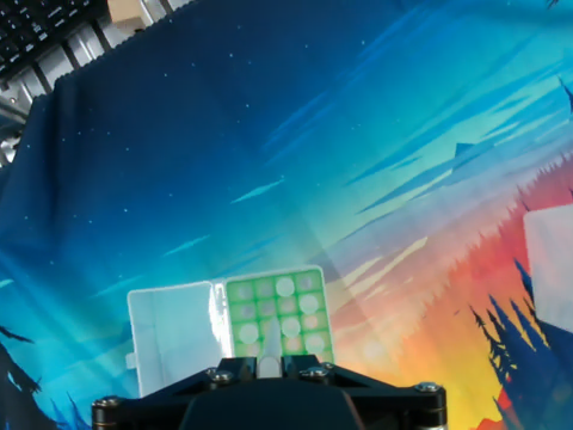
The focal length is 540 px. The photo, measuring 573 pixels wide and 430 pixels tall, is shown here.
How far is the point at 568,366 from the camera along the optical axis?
23.69 inches

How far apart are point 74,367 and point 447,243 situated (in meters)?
0.432

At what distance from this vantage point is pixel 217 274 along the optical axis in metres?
0.596

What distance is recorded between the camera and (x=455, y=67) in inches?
24.06

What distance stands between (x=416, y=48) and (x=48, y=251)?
46.2 cm

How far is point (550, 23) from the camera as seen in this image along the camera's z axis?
0.612 metres

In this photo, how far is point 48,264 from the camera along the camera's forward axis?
22.84 inches

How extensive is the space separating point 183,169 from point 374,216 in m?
0.220

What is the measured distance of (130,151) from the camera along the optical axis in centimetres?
59.9

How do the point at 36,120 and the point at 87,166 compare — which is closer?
the point at 36,120

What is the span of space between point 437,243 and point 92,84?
1.387ft

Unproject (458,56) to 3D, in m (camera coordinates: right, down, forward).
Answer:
(0.192, -0.176, 0.611)

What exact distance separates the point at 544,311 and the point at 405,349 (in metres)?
0.152

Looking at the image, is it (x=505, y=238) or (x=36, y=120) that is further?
(x=505, y=238)

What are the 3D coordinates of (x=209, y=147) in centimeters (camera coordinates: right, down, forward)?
(-8.6, -7.5, 60.1)

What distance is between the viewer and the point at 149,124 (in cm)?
60.1

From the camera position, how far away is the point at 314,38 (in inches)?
23.97

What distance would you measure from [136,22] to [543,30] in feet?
1.482

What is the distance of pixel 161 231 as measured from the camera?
1.956ft

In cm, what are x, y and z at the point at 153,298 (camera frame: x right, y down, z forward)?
(-13.2, 8.2, 53.0)
